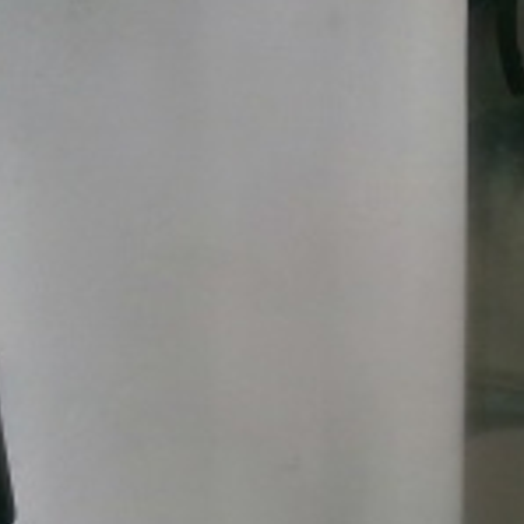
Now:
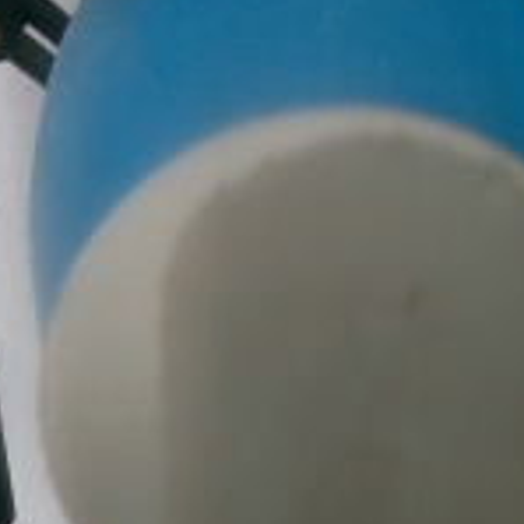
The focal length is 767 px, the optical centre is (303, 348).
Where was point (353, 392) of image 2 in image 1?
out of view
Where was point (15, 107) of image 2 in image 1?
out of view
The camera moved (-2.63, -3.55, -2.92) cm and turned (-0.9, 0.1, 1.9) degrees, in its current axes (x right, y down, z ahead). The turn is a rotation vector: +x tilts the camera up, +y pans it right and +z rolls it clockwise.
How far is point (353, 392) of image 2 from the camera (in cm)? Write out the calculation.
Match in image 1: out of view, so can't triangulate
Depth ≈ 5.2 cm
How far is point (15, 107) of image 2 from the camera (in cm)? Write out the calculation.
Match in image 1: out of view, so can't triangulate
Depth ≈ 25.1 cm
